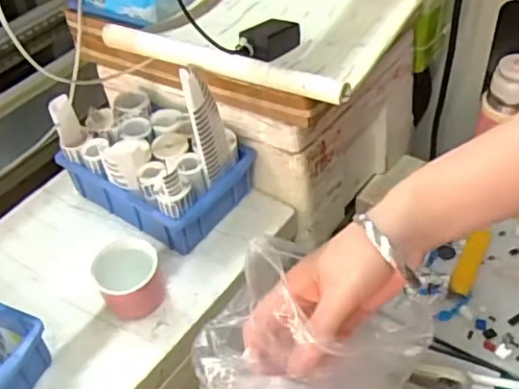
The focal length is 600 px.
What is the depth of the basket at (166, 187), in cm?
65.1
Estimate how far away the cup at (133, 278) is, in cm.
59.3
